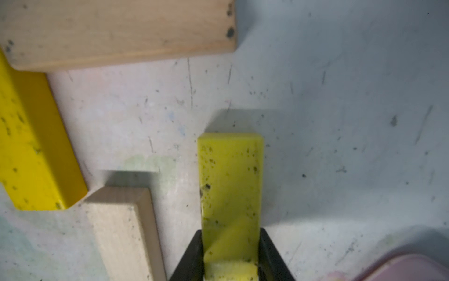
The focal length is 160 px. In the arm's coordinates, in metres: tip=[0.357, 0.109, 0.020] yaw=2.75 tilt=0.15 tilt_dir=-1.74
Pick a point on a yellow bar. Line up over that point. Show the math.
Yellow bar: pixel (230, 182)
Going straight down, the gripper lands at: (227, 235)
Gap right in the image ≈ 0.001 m
Gap up in the image ≈ 0.042 m
Image right, in the arm's axes = (cos(yaw), sin(yaw)) = (cos(2.75), sin(2.75)) = (-0.924, 0.382)
Image up, in the arm's axes = (-sin(yaw), cos(yaw)) = (-0.382, -0.924)
Move = gap right × image right + gap up × image up = 0.001 × (-0.924, 0.382) + 0.042 × (-0.382, -0.924) = (-0.017, -0.038) m
New position = tip + move = (0.357, 0.109) + (-0.017, -0.038) = (0.340, 0.071) m
Length of the move = √((-0.017)² + (-0.038)²) = 0.042 m
Lined up before the move (within 0.02 m)? 0.042 ≥ 0.02, so no
